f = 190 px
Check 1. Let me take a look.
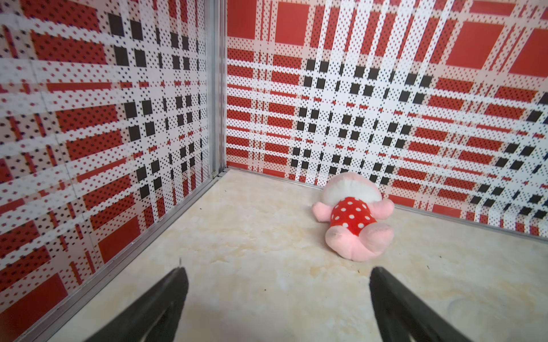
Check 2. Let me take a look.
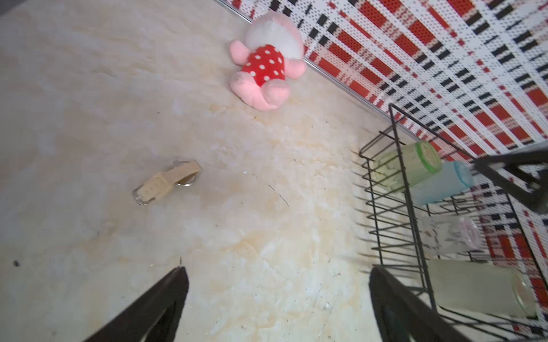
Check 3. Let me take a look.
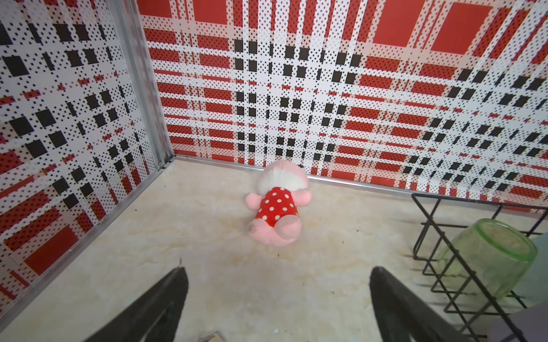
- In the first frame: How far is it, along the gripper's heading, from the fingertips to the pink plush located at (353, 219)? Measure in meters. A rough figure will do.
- Around 0.18 meters to go.
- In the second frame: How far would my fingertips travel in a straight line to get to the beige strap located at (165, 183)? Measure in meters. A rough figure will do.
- Estimated at 0.17 meters.
